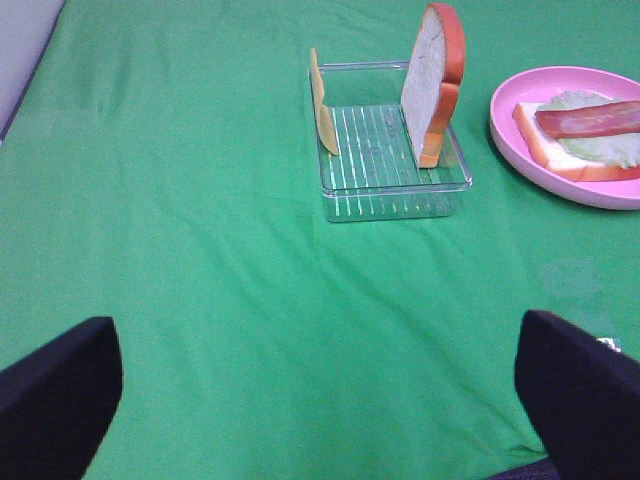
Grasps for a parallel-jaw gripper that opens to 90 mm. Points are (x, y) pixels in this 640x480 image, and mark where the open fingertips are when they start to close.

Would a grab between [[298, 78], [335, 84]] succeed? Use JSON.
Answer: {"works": true}

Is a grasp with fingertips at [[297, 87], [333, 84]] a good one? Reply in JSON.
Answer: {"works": true}

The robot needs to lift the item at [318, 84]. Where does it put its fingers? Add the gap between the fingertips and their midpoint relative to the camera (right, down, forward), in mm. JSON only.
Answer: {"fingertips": [[300, 126], [338, 123]], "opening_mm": 40, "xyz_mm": [2, -98, 520]}

